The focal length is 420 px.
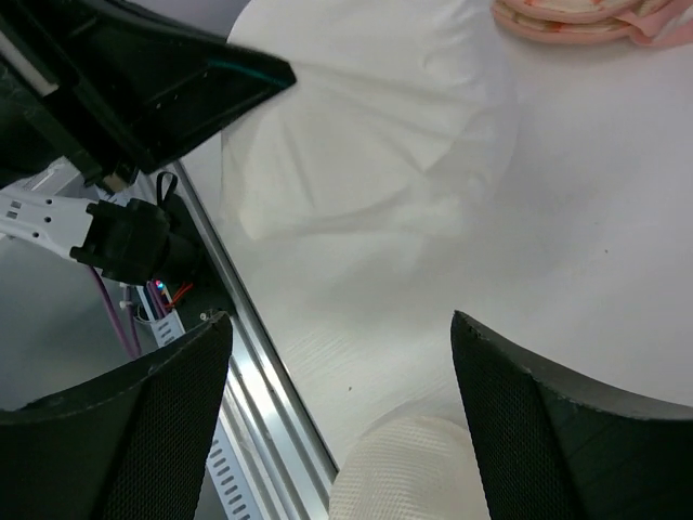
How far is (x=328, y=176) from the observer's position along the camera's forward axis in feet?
0.739

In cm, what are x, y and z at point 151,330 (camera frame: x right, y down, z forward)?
(-25.5, 9.2, 55.5)

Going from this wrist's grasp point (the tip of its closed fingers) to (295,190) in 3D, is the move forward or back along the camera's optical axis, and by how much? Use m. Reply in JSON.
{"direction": "forward", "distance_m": 0.077}

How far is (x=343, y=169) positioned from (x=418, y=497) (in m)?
0.268

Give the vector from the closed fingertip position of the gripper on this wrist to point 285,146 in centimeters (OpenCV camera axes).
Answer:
(-2.9, -8.0, 6.9)

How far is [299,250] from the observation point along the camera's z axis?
51.5 centimetres

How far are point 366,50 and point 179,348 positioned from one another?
162 millimetres

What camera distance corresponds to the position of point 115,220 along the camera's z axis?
0.423 m

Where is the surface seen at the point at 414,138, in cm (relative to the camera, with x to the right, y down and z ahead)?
(3.7, -6.4, 22.2)

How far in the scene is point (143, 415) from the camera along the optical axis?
0.083 metres

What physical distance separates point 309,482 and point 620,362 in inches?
13.03

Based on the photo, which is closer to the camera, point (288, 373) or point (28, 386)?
point (288, 373)

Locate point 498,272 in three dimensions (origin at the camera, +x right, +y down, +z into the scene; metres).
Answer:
(0.159, 0.012, 0.436)

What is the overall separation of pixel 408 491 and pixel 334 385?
148 millimetres

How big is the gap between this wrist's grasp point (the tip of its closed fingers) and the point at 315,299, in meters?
0.347

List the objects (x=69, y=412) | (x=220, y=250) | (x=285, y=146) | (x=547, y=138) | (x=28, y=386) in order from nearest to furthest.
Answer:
1. (x=69, y=412)
2. (x=285, y=146)
3. (x=547, y=138)
4. (x=220, y=250)
5. (x=28, y=386)

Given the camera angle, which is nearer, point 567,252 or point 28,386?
point 567,252

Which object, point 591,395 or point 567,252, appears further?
point 567,252

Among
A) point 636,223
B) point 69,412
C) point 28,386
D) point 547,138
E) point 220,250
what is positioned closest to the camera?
point 69,412

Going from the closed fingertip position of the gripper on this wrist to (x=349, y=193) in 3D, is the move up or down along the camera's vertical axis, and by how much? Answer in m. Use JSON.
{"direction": "up", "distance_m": 0.057}

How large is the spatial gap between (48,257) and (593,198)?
74.5 cm

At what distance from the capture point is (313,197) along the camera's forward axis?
0.746 ft

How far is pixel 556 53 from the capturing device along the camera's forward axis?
1.527 ft

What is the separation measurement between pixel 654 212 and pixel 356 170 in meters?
0.340

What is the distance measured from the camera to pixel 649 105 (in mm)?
424

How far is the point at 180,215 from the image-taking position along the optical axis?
576 mm

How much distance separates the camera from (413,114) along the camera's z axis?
0.215 m
